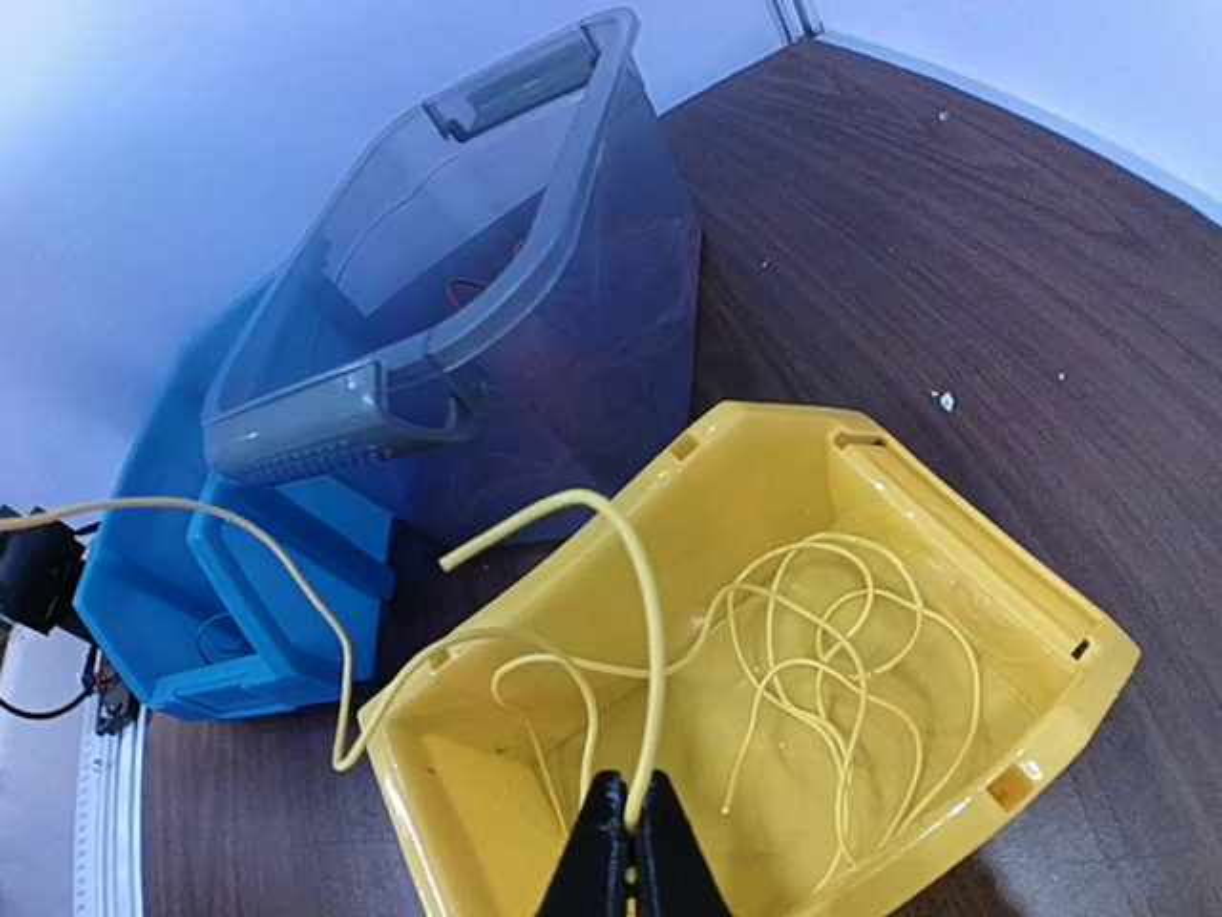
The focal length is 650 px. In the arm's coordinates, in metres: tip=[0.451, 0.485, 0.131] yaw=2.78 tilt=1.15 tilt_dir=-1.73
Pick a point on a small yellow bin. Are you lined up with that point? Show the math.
Small yellow bin: pixel (760, 476)
Spot straight below the gripper: (630, 801)
Error right in the picture: about 0.019 m
Error up in the picture: about 0.094 m
Picture right, in the arm's axes = (cos(yaw), sin(yaw)) = (cos(2.78), sin(2.78)) = (-0.935, 0.354)
Picture up, in the arm's axes = (-sin(yaw), cos(yaw)) = (-0.354, -0.935)
Move = error right * picture right + error up * picture up = 0.019 * (-0.935, 0.354) + 0.094 * (-0.354, -0.935) = (-0.051, -0.081) m
Goal = tip + move = (0.451, 0.485) + (-0.051, -0.081) = (0.400, 0.404) m
Length of the move = sqrt((-0.051)^2 + (-0.081)^2) = 0.096 m
Lined up (within 0.02 m)? 0.096 >= 0.02, so no
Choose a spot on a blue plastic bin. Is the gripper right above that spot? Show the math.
Blue plastic bin: pixel (468, 348)
Spot straight below the gripper: (630, 801)
Error right in the picture: about -0.032 m
Error up in the picture: about 0.100 m
Picture right, in the arm's axes = (cos(yaw), sin(yaw)) = (cos(2.78), sin(2.78)) = (-0.935, 0.354)
Picture up, in the arm's axes = (-sin(yaw), cos(yaw)) = (-0.354, -0.935)
Move = error right * picture right + error up * picture up = -0.032 * (-0.935, 0.354) + 0.100 * (-0.354, -0.935) = (-0.005, -0.105) m
Goal = tip + move = (0.451, 0.485) + (-0.005, -0.105) = (0.446, 0.380) m
Length of the move = sqrt((-0.005)^2 + (-0.105)^2) = 0.105 m
Lined up (within 0.02 m)? 0.105 >= 0.02, so no
